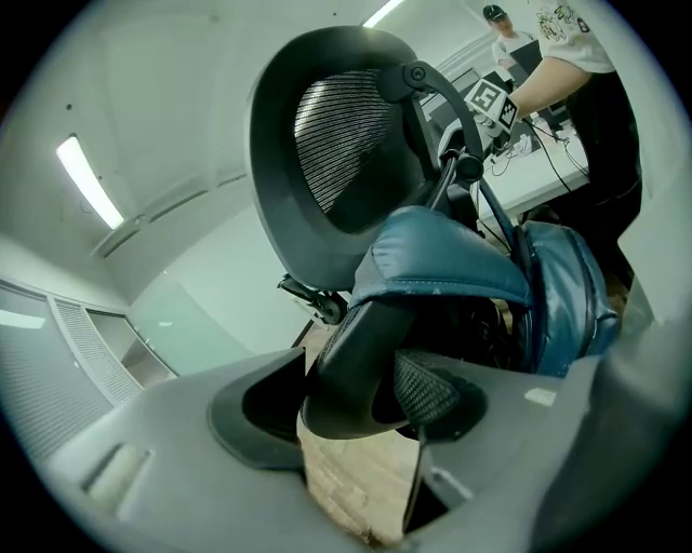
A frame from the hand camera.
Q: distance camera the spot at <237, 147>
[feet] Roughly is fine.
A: 7 ft
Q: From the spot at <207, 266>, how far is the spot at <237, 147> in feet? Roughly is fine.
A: 7 ft
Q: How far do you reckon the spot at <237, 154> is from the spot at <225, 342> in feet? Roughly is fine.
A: 10 ft
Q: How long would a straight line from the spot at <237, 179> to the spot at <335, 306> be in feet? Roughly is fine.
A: 10 ft
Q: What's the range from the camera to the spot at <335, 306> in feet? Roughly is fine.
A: 5 ft
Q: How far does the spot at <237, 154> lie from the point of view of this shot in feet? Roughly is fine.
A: 7 ft
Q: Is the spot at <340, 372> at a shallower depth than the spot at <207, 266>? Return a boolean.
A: True
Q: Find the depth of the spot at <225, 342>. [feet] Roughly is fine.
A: 6 ft
